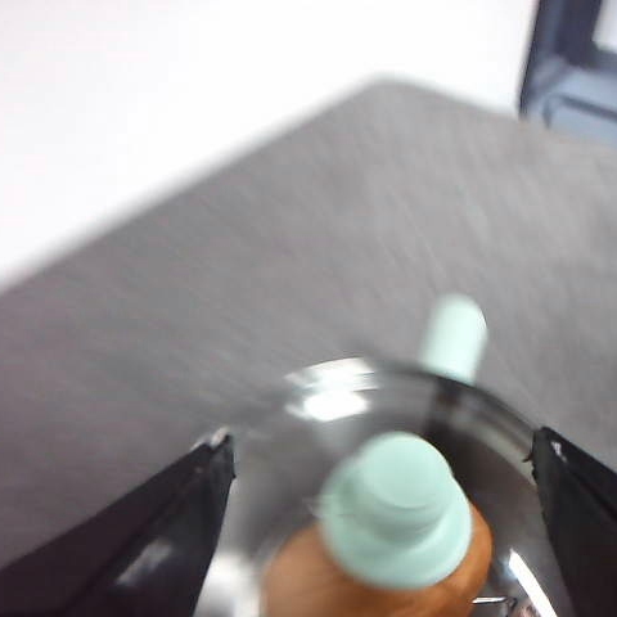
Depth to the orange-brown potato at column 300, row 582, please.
0.208 m.
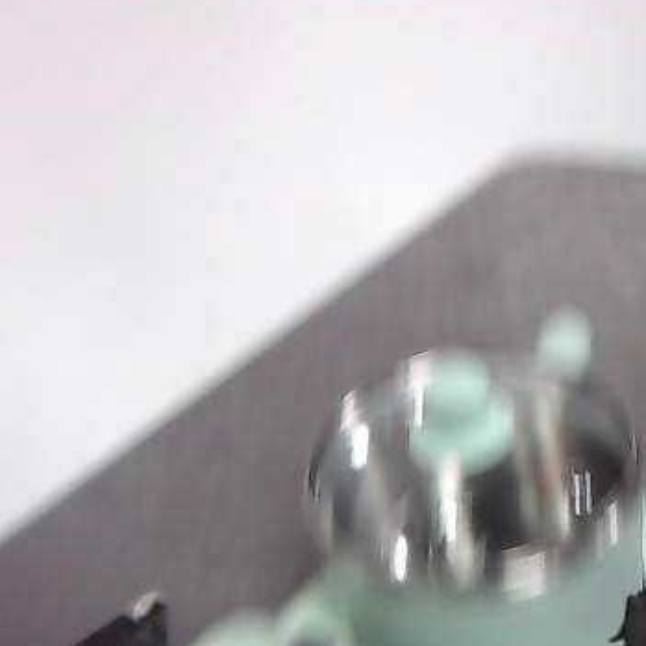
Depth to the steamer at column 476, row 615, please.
0.348 m.
